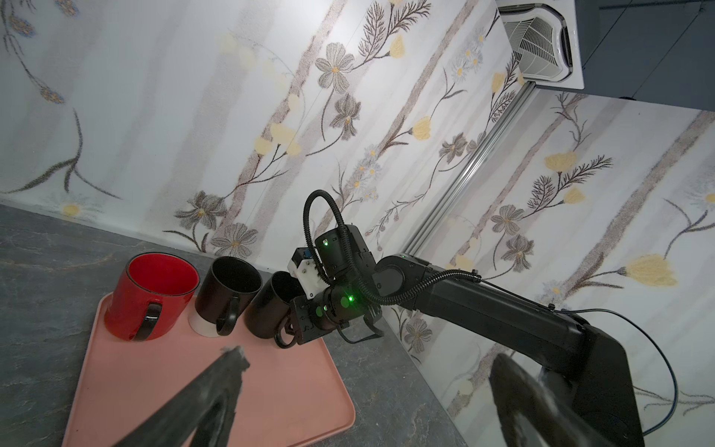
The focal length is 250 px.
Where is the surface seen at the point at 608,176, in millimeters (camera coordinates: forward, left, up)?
(678, -659, 113)

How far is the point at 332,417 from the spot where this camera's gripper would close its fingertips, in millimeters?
443

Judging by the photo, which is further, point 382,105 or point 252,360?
point 382,105

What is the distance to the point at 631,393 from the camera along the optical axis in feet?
0.798

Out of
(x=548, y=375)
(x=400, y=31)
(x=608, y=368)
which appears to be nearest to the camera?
(x=608, y=368)

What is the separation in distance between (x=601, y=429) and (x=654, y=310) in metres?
0.507

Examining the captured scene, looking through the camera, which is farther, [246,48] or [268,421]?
[246,48]

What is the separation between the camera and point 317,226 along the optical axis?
2.498ft

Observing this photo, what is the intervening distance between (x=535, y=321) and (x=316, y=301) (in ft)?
0.974

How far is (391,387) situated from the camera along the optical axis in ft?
1.989

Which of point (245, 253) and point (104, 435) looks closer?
point (104, 435)

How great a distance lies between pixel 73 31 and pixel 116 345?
0.436m

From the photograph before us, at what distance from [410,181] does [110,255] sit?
2.523ft

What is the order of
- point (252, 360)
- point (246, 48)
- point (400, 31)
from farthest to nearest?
point (400, 31) → point (246, 48) → point (252, 360)

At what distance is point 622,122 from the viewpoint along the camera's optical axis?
27.36 inches

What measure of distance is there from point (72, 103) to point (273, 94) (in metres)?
0.321

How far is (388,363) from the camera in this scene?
0.685 m

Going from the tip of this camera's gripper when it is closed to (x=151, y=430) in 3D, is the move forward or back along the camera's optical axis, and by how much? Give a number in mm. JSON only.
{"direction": "back", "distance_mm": 35}

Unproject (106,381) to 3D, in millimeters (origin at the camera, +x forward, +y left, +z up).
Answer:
(291, 303, -175)

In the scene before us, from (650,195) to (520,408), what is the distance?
2.792ft

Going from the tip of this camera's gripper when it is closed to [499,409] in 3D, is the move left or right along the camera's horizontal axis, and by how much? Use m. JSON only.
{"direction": "right", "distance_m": 0.047}

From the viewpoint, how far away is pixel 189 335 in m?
0.397

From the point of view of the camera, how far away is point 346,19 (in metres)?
0.550

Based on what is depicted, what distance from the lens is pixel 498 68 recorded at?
0.827 metres

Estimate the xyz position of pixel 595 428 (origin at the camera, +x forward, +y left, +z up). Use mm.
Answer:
(246, -226, -192)

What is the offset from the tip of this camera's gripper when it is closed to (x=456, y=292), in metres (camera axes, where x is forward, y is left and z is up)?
(0.217, -0.113, -0.032)

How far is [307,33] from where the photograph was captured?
1.727ft
